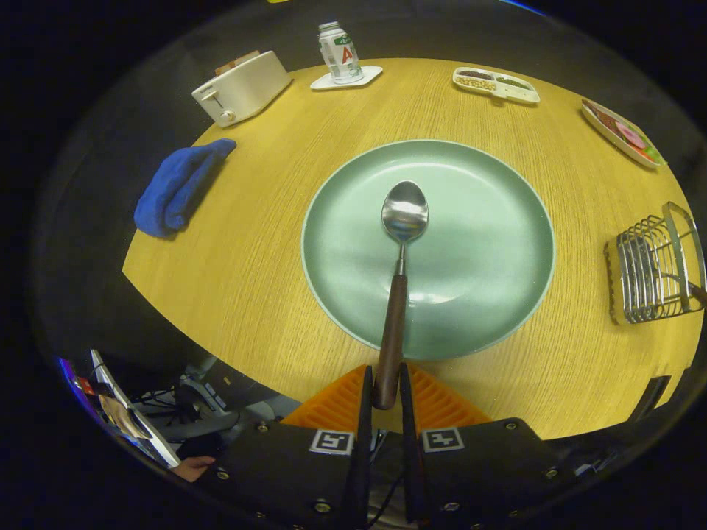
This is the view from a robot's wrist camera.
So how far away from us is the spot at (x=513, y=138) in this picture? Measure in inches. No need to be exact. 8 in
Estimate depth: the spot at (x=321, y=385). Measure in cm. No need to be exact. 18 cm
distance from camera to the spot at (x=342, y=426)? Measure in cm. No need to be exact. 8 cm
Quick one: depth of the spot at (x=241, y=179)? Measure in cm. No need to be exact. 30 cm
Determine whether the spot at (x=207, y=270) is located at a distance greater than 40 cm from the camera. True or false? false
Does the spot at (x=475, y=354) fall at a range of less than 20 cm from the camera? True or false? true
